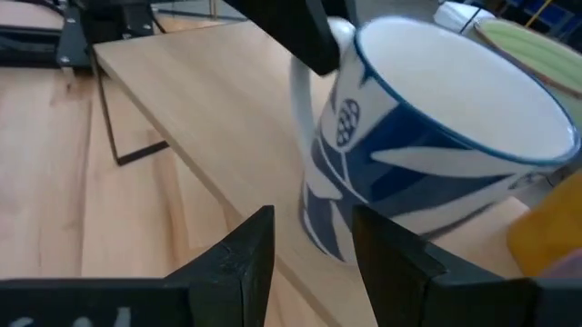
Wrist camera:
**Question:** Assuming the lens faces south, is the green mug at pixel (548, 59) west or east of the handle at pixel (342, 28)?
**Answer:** west

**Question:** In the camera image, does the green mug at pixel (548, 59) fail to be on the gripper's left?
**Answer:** yes

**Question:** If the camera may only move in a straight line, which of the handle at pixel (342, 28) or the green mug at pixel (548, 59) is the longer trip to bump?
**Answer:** the green mug

